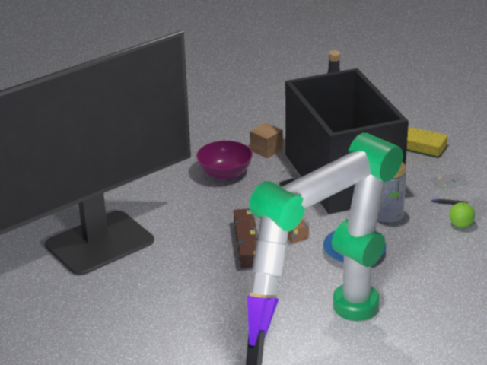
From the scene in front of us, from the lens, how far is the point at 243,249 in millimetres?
2448

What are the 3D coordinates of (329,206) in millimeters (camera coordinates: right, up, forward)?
(209, -58, 2611)

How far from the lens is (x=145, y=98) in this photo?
243.9cm

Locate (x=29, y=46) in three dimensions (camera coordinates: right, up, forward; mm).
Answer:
(-687, 436, 3467)

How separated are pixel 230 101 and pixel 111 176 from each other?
73.5 centimetres

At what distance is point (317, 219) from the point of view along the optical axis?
260.6 cm

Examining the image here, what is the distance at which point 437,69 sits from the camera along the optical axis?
3.264 m

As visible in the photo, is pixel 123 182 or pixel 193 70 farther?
pixel 193 70

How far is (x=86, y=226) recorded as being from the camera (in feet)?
8.210

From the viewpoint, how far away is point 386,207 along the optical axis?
2.556 m

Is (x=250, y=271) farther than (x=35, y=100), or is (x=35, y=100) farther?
(x=250, y=271)

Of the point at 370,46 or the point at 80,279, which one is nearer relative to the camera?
the point at 80,279

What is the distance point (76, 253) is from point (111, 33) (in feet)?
4.053

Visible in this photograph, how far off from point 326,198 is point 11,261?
75.9 cm

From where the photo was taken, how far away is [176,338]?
7.379ft

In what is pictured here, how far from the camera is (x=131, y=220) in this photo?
260.4 centimetres

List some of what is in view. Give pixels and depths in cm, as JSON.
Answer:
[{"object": "box", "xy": [245, 236], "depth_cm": 249.1}, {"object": "monitor", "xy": [93, 146], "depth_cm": 240.3}]

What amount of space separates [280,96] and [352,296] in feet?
3.291
